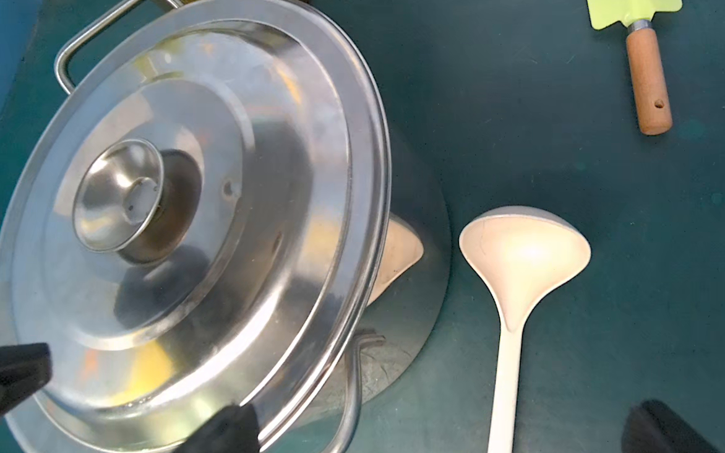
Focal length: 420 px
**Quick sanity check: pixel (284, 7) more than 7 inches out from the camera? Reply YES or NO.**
YES.

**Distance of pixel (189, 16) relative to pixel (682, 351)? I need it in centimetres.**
Approx. 39.1 centimetres.

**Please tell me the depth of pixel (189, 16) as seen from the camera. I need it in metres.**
Approx. 0.280 metres.

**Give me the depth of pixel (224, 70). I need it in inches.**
Approx. 9.3 inches.

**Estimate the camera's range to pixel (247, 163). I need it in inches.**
Approx. 8.2 inches.

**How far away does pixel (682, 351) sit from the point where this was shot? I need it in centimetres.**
Approx. 26.2 centimetres.

